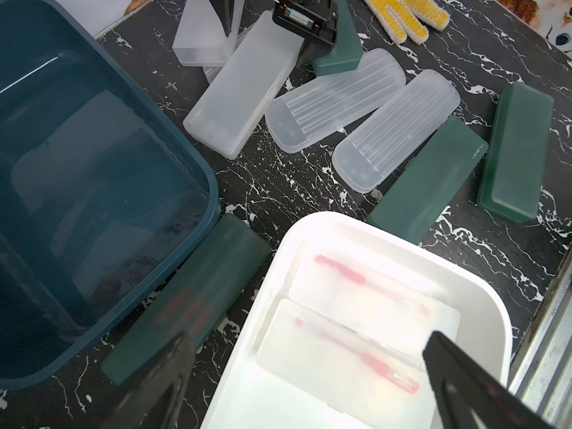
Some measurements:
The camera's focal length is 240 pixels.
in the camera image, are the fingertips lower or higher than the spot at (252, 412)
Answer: Higher.
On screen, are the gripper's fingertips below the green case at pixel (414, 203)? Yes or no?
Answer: Yes.
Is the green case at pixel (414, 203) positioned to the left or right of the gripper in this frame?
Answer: right
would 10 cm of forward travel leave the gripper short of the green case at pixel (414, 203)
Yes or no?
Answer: Yes.
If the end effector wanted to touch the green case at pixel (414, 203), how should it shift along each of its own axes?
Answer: Right 13.2 cm / down 4.6 cm / forward 21.9 cm.
